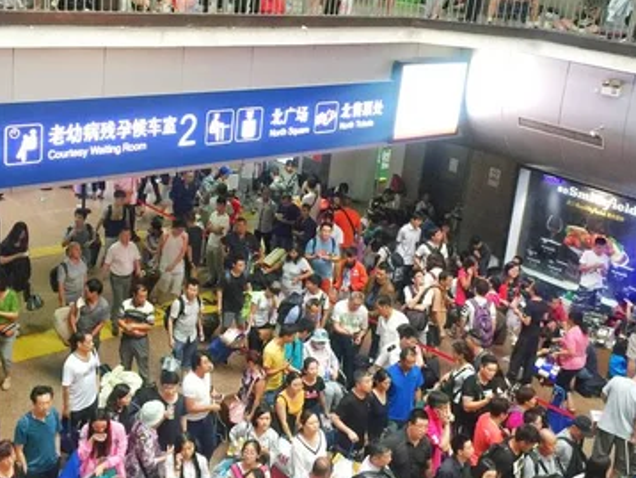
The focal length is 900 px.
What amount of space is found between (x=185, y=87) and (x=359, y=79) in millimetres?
2675

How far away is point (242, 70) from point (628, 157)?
17.3ft

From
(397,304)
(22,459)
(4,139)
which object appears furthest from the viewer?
(397,304)

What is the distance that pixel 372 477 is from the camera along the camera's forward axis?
22.4 feet

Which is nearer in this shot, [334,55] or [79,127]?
[79,127]

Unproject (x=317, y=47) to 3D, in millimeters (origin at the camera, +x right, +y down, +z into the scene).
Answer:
(-11, -2279, 10629)

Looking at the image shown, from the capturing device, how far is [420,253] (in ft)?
41.9

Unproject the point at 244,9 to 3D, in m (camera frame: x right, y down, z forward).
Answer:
(-0.84, -2.62, 10.17)

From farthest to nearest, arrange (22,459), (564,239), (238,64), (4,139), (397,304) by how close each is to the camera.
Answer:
1. (564,239)
2. (397,304)
3. (238,64)
4. (4,139)
5. (22,459)

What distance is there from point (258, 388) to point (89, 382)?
5.05 ft

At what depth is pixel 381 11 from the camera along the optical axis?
37.4 ft

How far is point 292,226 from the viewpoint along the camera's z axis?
556 inches

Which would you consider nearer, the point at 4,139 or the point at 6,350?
the point at 4,139

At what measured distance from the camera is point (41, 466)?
705 centimetres

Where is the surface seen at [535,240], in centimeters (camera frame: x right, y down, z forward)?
(370, 2, 1557)

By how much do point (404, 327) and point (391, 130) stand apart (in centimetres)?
307

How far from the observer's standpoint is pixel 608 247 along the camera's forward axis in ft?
47.1

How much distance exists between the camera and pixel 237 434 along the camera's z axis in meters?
7.31

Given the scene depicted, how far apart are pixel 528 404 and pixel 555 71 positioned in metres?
5.62

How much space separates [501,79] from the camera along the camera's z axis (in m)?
12.6

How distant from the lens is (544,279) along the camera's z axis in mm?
15566

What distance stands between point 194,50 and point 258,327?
3169 millimetres

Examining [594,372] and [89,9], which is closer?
[89,9]
